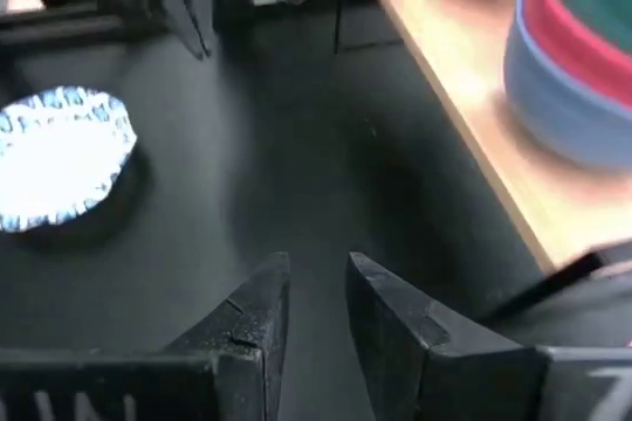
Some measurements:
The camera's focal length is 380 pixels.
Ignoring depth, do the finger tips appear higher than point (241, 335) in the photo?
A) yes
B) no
A)

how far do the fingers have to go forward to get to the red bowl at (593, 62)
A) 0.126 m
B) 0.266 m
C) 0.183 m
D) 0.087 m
D)

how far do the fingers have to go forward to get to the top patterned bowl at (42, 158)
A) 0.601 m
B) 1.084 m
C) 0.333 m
C)

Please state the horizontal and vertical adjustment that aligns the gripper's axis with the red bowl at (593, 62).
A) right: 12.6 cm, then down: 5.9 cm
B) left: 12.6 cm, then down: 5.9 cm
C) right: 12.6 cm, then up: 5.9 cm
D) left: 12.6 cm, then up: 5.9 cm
C)

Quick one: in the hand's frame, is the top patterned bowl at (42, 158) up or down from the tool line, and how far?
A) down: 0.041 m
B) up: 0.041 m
A)

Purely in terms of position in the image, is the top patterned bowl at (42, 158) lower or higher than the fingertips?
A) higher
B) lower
A)

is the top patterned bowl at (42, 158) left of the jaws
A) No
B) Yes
B)

